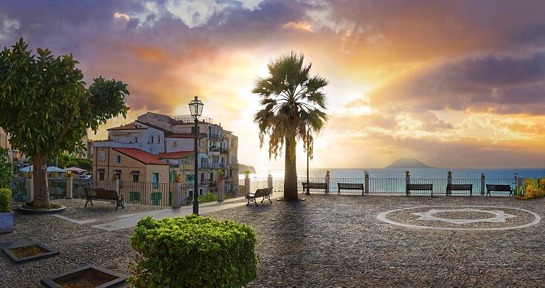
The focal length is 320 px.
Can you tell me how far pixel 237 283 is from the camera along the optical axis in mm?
5086

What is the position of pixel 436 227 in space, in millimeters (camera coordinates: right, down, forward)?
(6547, 3344, 12898)

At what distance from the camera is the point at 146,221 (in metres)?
5.78

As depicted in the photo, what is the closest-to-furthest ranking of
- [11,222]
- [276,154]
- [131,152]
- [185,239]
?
[185,239]
[11,222]
[276,154]
[131,152]

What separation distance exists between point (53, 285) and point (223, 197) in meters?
15.6

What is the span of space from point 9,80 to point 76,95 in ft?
8.61

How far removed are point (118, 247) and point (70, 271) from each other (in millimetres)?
2488

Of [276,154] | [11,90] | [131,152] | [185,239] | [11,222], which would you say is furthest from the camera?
[131,152]

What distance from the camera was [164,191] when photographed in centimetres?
4772

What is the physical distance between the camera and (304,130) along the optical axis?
2156 centimetres

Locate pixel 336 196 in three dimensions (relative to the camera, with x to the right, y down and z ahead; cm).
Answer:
(493, 405, 2486)

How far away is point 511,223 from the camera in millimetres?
13555

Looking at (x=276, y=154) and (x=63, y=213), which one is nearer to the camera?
(x=63, y=213)

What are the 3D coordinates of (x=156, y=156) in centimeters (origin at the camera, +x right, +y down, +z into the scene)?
(-1899, 210, 5291)

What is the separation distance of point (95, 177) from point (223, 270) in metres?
52.7

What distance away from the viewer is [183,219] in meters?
6.10

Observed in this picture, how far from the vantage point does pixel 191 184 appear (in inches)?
2165

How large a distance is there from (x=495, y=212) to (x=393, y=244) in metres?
10.1

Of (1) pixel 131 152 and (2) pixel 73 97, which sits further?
(1) pixel 131 152

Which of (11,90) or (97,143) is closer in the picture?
(11,90)

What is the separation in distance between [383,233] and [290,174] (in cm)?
1081

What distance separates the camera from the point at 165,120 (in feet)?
196

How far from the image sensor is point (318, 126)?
21.5 m
